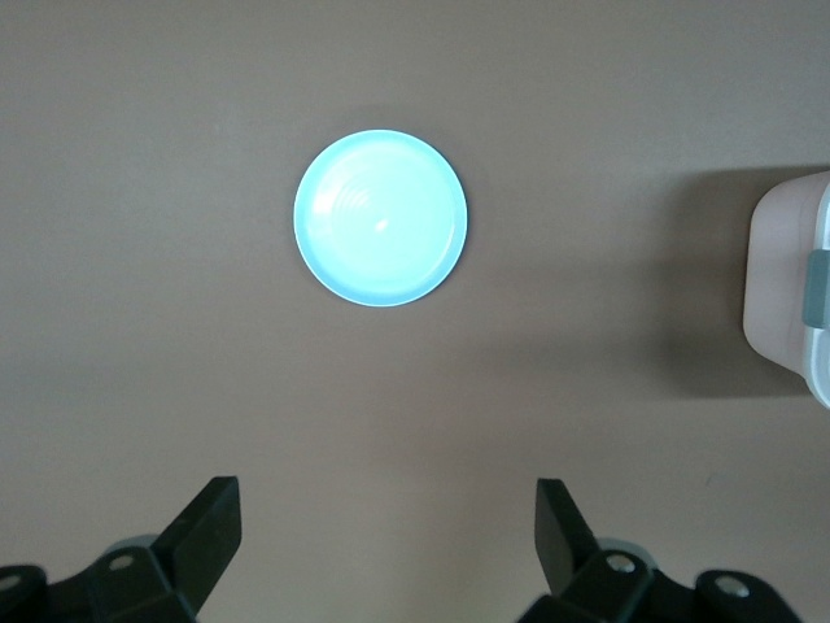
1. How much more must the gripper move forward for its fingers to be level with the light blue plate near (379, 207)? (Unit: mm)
approximately 397 millimetres
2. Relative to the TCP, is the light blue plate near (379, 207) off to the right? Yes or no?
no
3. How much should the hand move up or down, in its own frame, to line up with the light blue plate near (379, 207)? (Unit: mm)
147 millimetres up
